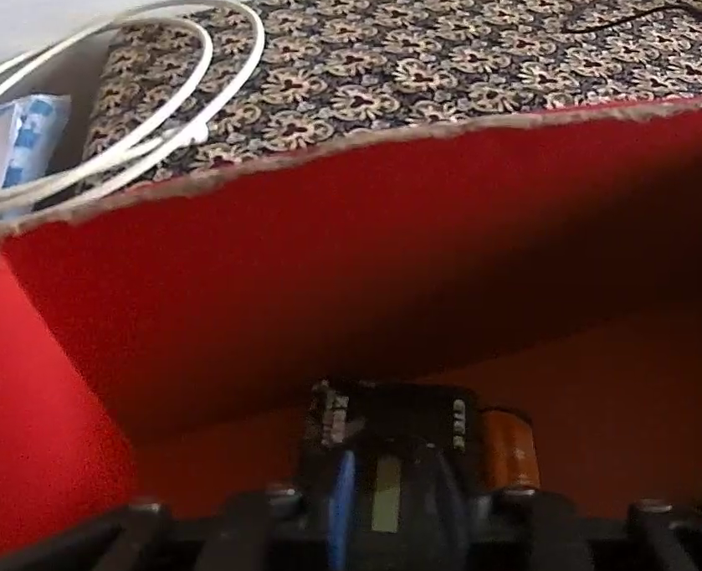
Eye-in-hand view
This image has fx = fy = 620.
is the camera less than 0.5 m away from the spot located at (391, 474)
Yes
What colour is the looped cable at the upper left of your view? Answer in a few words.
White
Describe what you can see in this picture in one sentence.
Your camera looks into a red-walled box holding a dark object with an orange item beside it, while a looped cable and a floral-patterned cloth are visible beyond the box's edge.
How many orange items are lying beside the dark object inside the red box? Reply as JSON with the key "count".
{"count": 1}
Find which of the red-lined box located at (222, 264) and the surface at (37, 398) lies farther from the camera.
The red-lined box located at (222, 264)
